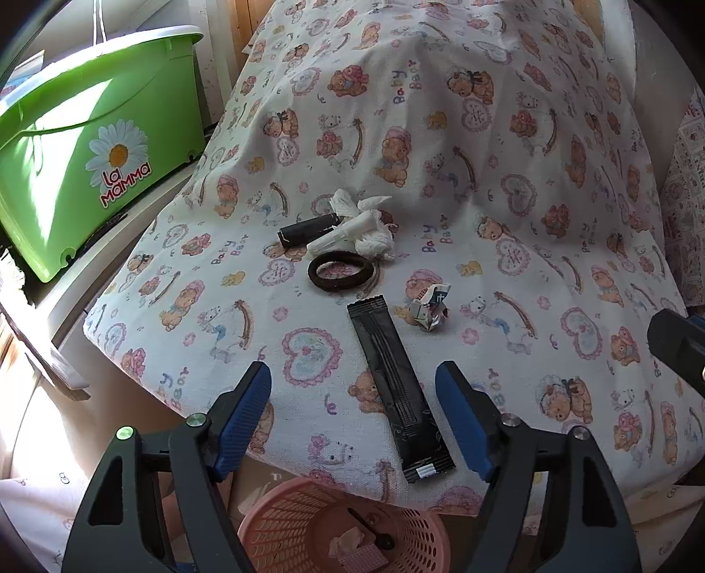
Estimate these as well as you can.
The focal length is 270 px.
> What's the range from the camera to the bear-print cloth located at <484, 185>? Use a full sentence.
The z-distance from the camera to the bear-print cloth located at <484, 185> is 191 mm.
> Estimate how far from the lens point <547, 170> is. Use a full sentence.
The camera sees point <547, 170> at a depth of 161 mm.
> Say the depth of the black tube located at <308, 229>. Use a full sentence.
The camera is separated from the black tube located at <308, 229> by 203 mm.
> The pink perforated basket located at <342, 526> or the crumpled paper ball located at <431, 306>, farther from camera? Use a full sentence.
Between the pink perforated basket located at <342, 526> and the crumpled paper ball located at <431, 306>, the object deeper in the scene is the pink perforated basket.
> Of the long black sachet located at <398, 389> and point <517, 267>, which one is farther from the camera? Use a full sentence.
Comparing the long black sachet located at <398, 389> and point <517, 267>, the more distant object is point <517, 267>.
